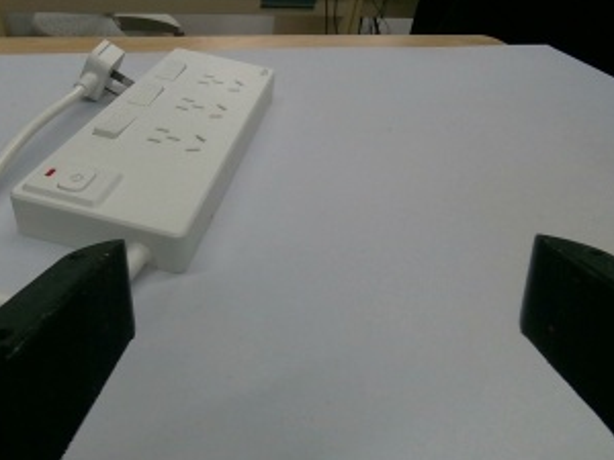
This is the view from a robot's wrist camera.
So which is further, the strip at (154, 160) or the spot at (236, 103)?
the spot at (236, 103)
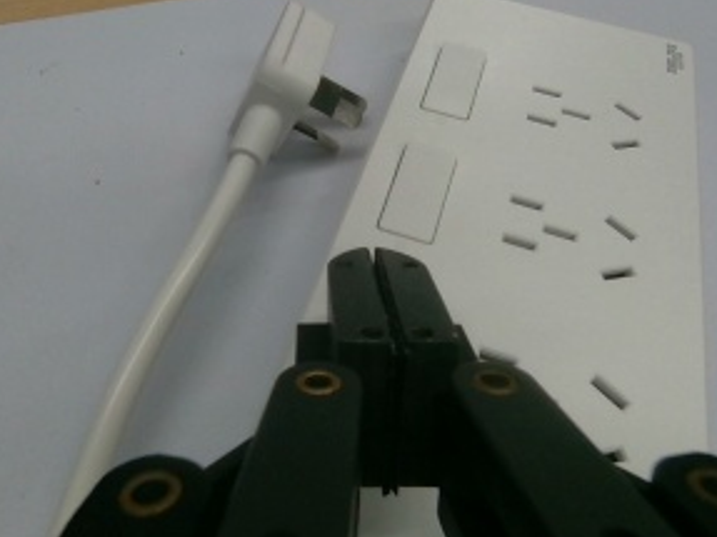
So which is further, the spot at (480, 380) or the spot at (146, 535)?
the spot at (480, 380)
